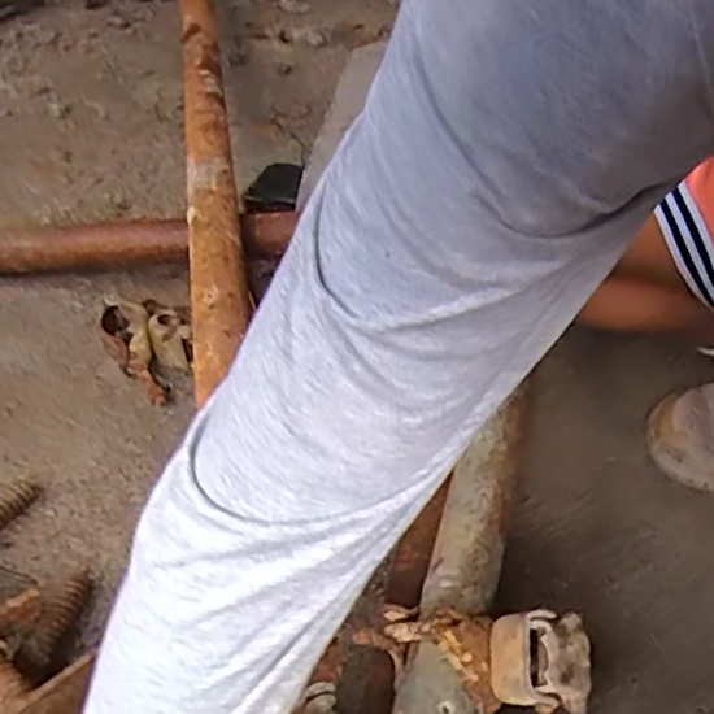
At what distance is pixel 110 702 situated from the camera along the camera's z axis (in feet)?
0.969

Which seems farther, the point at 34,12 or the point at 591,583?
the point at 34,12

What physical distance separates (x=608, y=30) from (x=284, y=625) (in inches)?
8.72

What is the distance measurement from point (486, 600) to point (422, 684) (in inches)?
2.92

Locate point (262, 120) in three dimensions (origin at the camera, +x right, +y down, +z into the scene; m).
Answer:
(-0.144, -0.362, 1.127)

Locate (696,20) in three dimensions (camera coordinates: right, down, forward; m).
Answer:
(0.075, -0.075, 0.163)

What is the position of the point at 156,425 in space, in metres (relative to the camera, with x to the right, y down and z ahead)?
(-0.196, 0.066, 0.719)

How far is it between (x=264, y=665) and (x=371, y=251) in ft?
0.537

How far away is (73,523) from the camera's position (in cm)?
64.0

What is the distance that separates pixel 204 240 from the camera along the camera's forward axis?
2.161 ft

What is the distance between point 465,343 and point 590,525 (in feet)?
1.620

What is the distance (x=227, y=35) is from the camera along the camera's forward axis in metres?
1.343

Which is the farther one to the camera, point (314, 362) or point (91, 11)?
point (91, 11)

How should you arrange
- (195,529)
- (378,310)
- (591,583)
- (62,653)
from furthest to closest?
(591,583) > (62,653) > (195,529) > (378,310)

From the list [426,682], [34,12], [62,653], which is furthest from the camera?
[34,12]

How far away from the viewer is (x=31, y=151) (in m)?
1.002

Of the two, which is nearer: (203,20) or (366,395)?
(366,395)

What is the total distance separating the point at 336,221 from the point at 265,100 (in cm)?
101.0

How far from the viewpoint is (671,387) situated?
76.5 centimetres

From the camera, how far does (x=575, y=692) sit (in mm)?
404

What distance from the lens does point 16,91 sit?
1.145 metres

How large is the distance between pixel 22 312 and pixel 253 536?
66.7 centimetres

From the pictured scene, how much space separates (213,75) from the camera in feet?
2.941
